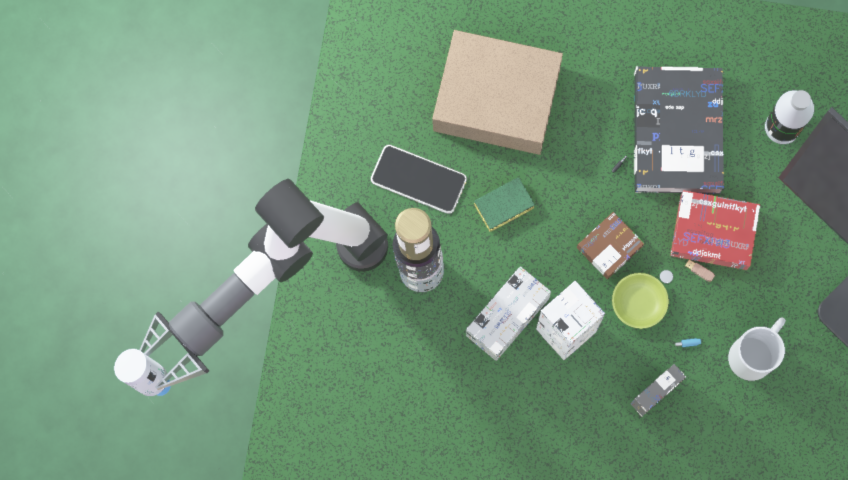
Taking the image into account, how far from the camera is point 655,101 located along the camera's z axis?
2.75 m

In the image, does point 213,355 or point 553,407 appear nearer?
point 553,407

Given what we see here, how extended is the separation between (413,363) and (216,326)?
0.46 m

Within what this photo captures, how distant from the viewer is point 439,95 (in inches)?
107.34

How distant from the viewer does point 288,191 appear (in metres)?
2.22

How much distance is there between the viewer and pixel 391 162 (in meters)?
2.77

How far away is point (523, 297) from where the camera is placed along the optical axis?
265.4 cm

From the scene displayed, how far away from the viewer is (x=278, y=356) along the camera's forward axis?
2714 millimetres

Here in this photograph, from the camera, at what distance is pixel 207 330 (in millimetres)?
2346

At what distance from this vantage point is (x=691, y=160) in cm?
273.2

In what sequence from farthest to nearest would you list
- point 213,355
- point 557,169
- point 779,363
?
point 213,355 > point 557,169 > point 779,363

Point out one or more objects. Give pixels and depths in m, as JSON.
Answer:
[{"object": "box", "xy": [610, 245], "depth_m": 2.710}]

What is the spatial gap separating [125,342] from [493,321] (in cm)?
100.4

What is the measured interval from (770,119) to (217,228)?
121.9 centimetres

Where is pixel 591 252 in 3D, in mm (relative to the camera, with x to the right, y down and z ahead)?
(279, 21, 2708)

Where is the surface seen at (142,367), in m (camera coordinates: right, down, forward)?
(-0.402, 0.182, 2.319)

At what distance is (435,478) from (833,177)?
803 millimetres

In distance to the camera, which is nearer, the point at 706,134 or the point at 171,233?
the point at 706,134
